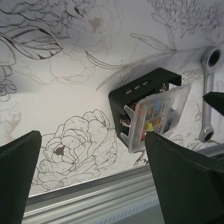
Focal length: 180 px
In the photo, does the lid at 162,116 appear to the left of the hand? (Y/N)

N

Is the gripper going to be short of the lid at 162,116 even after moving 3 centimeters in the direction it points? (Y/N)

Y

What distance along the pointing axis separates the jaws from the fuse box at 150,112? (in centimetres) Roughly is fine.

5 centimeters

